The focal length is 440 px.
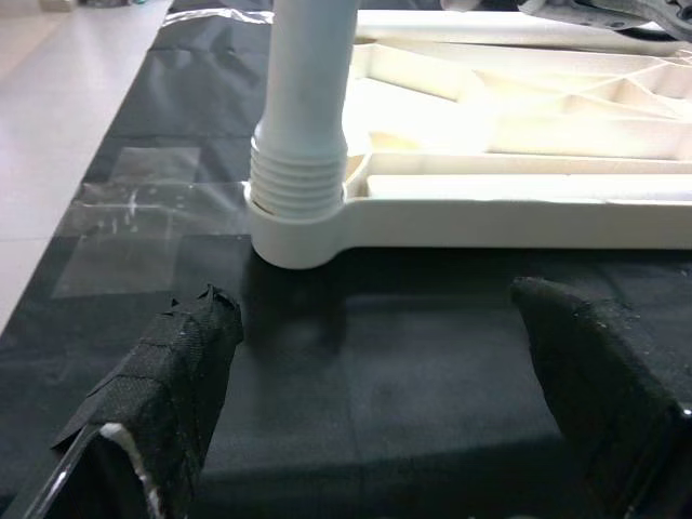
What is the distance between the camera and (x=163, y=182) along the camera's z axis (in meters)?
0.240

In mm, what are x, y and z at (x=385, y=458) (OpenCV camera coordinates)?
(13, 72, 159)

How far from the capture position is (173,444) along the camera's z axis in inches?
2.65

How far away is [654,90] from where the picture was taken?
36.0cm

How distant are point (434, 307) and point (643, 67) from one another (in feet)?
1.083

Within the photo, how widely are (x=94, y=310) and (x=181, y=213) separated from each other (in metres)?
0.064

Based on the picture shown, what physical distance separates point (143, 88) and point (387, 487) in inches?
12.52

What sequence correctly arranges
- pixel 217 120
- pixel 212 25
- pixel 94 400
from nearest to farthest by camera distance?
1. pixel 94 400
2. pixel 217 120
3. pixel 212 25

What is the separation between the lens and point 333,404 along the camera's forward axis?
0.545 feet

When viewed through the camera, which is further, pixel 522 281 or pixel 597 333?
pixel 522 281

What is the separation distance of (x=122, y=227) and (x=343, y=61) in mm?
129

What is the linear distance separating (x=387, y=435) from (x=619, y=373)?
0.360 ft

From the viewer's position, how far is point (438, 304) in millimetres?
198

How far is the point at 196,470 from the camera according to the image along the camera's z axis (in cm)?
7.4

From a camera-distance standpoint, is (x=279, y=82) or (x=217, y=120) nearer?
(x=279, y=82)

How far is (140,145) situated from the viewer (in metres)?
0.269

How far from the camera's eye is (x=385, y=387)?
17.2 cm

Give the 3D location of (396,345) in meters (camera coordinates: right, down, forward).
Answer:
(0.019, 0.035, 0.183)

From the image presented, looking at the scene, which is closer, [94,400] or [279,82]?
[94,400]

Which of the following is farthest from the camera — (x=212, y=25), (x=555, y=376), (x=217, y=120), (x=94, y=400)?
(x=212, y=25)

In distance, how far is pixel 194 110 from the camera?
30.7 centimetres

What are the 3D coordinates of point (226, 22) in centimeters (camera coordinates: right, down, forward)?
(-12.8, -24.6, 45.3)

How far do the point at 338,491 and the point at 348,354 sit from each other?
0.050 meters
